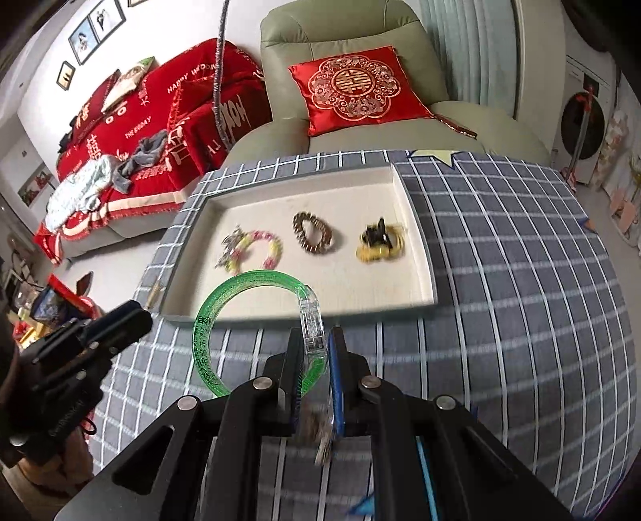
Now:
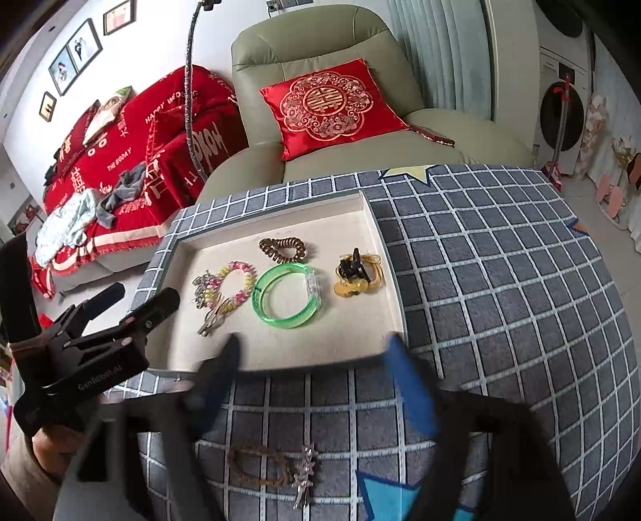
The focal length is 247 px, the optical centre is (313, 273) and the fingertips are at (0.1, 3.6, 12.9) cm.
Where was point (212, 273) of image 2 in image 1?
[242, 230]
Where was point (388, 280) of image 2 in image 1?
[415, 246]
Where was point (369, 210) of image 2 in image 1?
[401, 181]
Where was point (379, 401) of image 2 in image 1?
[404, 355]
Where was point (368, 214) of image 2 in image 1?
[398, 185]
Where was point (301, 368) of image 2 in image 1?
[330, 317]
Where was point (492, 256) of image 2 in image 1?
[509, 238]
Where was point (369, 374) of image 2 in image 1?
[396, 327]
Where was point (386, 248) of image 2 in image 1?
[416, 216]
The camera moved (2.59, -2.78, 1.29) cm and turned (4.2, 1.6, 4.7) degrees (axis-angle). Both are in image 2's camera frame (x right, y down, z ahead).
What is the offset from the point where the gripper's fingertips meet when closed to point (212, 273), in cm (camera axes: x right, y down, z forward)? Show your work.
In image 1: (242, 230)
Lens distortion: too large to triangulate
Depth by eye ≈ 32.2 cm
Right of the camera ≈ -14.0 cm
Down from the camera ≈ -0.1 cm
Offset = (right, down, depth) - fingertips = (-14.0, -0.1, 32.2) - (0.1, 3.6, 12.9) = (-14.1, -3.7, 19.3) cm
Between the fingers? no
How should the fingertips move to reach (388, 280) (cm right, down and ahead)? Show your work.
In image 1: (415, 246)
Lens distortion: too large to triangulate
Depth by eye ≈ 23.4 cm
Right of the camera ≈ 7.3 cm
Down from the camera ≈ 0.7 cm
Offset = (right, down, depth) - fingertips = (7.3, 0.7, 23.4) - (0.1, 3.6, 12.9) = (7.2, -2.9, 10.5) cm
Between the fingers? no
